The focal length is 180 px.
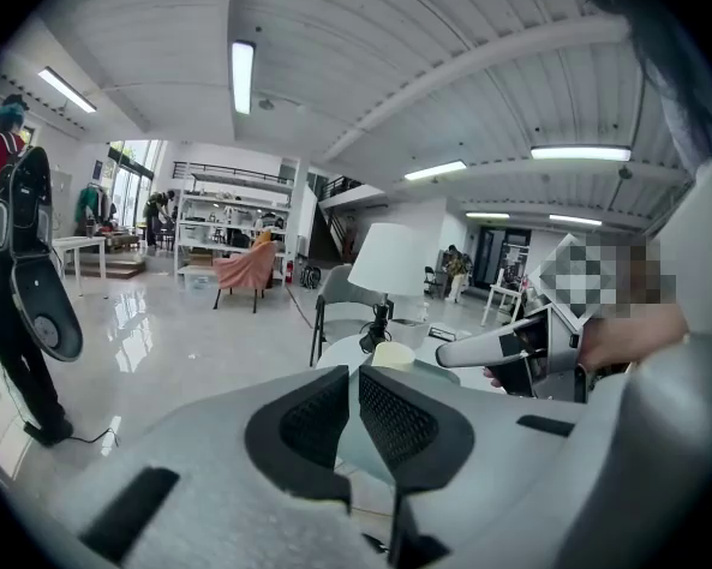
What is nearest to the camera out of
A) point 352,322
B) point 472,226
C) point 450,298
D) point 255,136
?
point 352,322

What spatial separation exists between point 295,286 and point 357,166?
307.9 centimetres

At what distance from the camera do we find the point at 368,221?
226.80 inches

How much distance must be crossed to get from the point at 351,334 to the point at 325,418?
1.010 metres

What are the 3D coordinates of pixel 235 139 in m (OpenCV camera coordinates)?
(-2.320, -2.799, 2.510)

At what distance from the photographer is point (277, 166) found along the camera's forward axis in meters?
3.749

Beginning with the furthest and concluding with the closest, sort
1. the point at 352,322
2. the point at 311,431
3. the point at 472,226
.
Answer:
1. the point at 472,226
2. the point at 352,322
3. the point at 311,431

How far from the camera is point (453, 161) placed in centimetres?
224.6

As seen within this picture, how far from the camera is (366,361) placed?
442mm

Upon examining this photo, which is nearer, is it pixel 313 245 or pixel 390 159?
pixel 390 159

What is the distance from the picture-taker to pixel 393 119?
2.014 meters

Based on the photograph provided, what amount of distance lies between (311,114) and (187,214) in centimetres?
262.6

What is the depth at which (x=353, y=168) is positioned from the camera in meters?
3.823

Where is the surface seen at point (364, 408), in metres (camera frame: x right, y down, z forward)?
(0.005, 0.076, 0.098)

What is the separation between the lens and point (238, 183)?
2773 millimetres

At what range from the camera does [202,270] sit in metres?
2.304

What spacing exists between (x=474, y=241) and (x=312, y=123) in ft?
18.276

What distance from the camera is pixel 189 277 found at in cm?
215.5

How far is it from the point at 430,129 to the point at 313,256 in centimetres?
464.3

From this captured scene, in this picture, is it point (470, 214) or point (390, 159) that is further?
point (470, 214)

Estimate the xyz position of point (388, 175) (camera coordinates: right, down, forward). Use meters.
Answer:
(0.818, -2.705, 4.051)

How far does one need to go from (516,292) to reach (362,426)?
338.1 centimetres

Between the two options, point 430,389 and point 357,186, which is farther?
point 357,186
